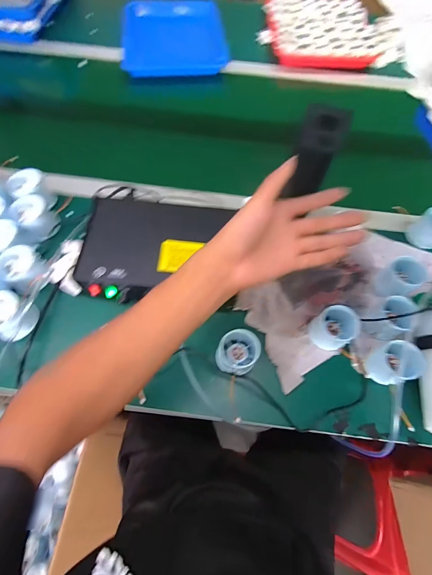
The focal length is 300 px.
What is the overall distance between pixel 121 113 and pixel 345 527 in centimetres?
149.9

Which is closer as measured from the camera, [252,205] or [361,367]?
[252,205]

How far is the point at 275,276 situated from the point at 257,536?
0.318 meters

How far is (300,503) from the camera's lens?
43.3 cm

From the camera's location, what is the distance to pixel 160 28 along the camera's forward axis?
0.775 metres

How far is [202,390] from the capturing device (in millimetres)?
404

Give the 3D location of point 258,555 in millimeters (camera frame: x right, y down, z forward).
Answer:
(47, 296, 325)

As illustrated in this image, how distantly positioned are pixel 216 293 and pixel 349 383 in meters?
0.273

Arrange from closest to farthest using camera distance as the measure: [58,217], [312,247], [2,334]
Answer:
[312,247]
[2,334]
[58,217]

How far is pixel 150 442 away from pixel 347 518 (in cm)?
63.9

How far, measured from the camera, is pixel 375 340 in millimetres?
445

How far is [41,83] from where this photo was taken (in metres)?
0.897

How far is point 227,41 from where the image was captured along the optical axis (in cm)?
77.8

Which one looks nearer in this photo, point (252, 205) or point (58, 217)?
point (252, 205)

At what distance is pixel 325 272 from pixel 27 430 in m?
0.439

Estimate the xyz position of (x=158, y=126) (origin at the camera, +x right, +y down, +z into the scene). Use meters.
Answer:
(-0.230, -0.648, 1.189)

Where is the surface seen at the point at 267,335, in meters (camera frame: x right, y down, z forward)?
(0.077, 0.071, 0.435)

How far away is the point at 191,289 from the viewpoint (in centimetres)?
27.4

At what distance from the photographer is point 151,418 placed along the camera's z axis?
0.525 m

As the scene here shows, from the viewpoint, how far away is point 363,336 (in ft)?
1.484

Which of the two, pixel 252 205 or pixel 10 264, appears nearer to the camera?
pixel 252 205

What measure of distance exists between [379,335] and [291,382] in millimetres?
156

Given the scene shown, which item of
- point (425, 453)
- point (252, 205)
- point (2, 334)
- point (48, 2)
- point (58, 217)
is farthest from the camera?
point (48, 2)
